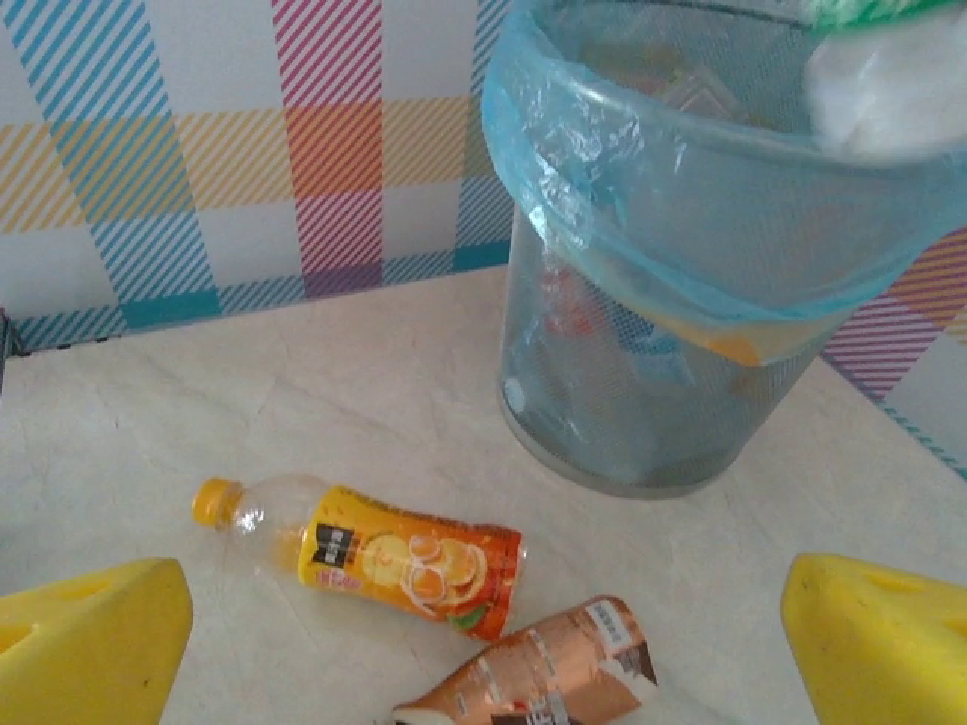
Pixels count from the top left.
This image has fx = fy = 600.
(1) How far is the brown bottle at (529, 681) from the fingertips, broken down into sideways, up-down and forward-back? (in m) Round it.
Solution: Right by 0.02 m; down by 0.20 m; forward by 0.13 m.
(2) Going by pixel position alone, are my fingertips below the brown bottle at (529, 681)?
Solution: No.
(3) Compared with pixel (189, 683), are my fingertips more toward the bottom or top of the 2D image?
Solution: Top.
